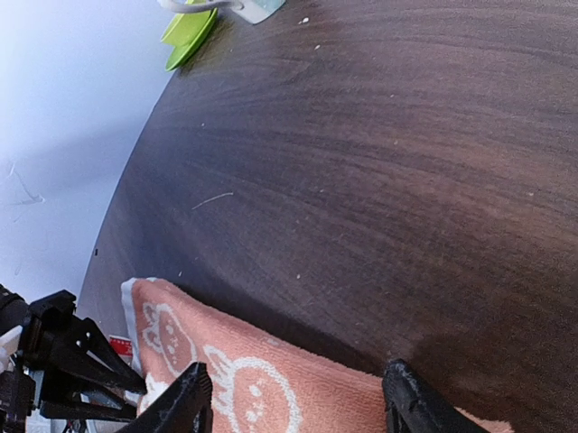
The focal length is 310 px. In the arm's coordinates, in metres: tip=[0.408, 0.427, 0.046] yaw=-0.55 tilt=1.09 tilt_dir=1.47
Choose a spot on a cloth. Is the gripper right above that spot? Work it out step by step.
Cloth: pixel (271, 389)
Where the gripper would land: (324, 377)
Offset right in the picture ~ -0.026 m
Offset up in the picture ~ -0.005 m
Picture right, in the arm's axes = (cos(yaw), sin(yaw)) = (cos(-0.55), sin(-0.55)) = (0.853, -0.523)
Picture up, in the arm's axes = (-sin(yaw), cos(yaw)) = (0.523, 0.853)
Move = offset right * picture right + offset up * picture up = -0.026 * (0.853, -0.523) + (-0.005) * (0.523, 0.853) = (-0.025, 0.009) m
Target = tip + move = (0.408, 0.427) + (-0.025, 0.009) = (0.383, 0.436) m
Distance to move = sqrt((-0.025)**2 + 0.009**2) = 0.027 m
Lined up (within 0.02 m)? 0.027 >= 0.02, so no
